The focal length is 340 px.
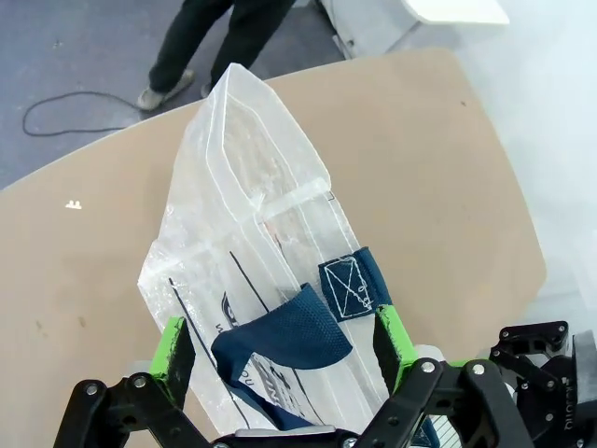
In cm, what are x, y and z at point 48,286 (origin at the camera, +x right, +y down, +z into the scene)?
(-29.0, 6.7, 31.6)

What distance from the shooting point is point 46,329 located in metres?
0.31

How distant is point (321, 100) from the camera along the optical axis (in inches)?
19.15

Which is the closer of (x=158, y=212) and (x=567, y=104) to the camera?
(x=158, y=212)

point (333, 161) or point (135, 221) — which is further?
point (333, 161)

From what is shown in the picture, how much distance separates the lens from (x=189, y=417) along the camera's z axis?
34.9cm

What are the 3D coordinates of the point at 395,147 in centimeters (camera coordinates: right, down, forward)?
(15.9, -13.1, 52.3)

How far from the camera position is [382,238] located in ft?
1.58

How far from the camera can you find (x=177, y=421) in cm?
7.6

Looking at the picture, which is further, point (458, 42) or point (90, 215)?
point (458, 42)

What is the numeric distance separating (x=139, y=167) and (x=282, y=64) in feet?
4.49

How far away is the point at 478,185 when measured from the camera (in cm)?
58.7

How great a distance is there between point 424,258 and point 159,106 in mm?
1224

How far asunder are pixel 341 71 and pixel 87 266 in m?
0.47

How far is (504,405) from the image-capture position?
0.07 metres

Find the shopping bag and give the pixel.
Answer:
(238, 206)

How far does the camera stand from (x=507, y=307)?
0.57m

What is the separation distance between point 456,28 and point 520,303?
1161mm
